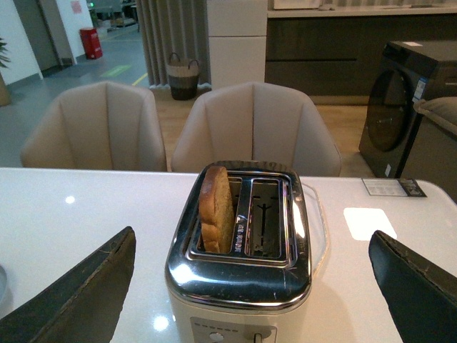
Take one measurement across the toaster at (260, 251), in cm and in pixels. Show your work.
Physical span ≈ 15.4 cm
Edge pixels: (169, 251), (310, 251)
Span in the image = 310 − 169 = 141 px
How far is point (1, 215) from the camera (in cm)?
66.0
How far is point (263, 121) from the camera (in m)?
0.918
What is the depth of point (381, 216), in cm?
63.7
